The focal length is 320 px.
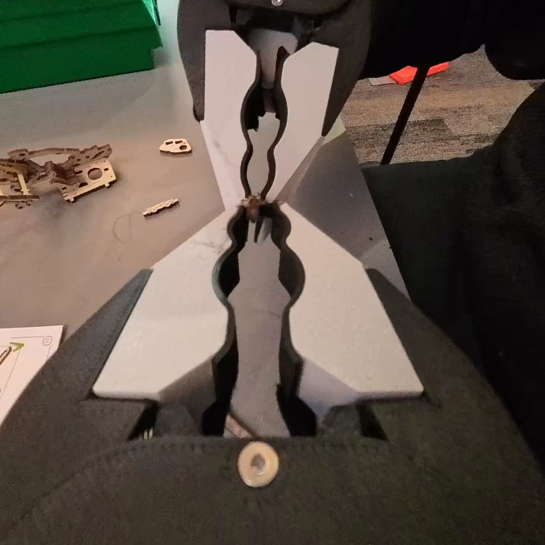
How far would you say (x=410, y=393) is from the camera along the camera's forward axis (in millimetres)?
67

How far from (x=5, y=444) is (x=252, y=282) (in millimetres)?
197

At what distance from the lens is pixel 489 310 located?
0.210 meters

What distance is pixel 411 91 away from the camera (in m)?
0.837

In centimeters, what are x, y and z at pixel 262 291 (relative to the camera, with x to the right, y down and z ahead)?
(-0.9, 1.2, 24.6)

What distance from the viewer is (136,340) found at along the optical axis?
7.4 cm

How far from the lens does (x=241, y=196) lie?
159mm

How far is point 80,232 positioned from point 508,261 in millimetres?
311

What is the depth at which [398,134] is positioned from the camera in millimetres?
952

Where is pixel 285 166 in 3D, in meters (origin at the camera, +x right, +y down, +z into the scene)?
(0.006, -0.054, 0.156)

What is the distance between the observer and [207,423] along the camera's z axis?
0.206 meters

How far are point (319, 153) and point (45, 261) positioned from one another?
0.867 ft

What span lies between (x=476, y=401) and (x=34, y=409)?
0.083 metres

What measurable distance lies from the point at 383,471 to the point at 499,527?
15 millimetres

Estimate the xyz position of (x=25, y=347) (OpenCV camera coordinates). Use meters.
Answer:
(-0.172, 0.050, 0.224)

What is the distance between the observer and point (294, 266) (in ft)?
0.326

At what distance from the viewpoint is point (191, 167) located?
305 mm
